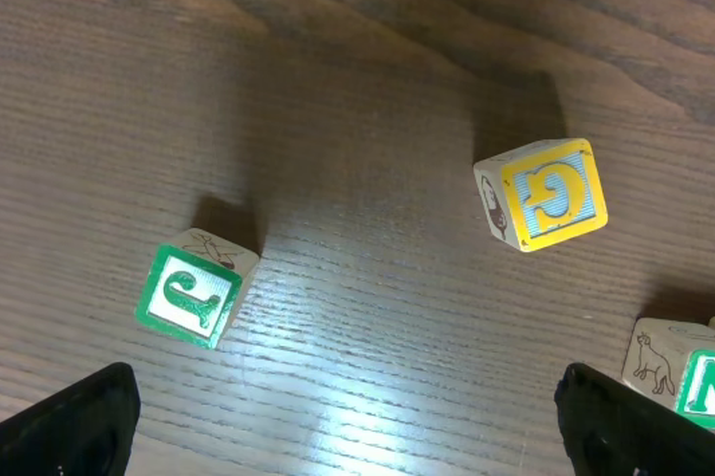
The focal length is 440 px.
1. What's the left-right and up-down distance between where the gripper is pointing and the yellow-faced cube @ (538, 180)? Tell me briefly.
It needs 6 centimetres right and 3 centimetres up.
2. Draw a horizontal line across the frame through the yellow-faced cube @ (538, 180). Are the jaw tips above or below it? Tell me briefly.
The jaw tips appear below the yellow-faced cube @ (538, 180) in the frame.
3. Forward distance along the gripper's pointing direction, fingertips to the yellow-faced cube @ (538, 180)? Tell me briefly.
Roughly 6 centimetres.
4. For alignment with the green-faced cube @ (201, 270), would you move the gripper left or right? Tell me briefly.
Left, no doubt.
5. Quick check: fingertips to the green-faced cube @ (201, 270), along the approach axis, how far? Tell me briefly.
Something like 5 centimetres.
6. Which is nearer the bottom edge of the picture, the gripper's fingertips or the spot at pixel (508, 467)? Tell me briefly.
The spot at pixel (508, 467) is nearer the bottom of the picture than the gripper's fingertips.
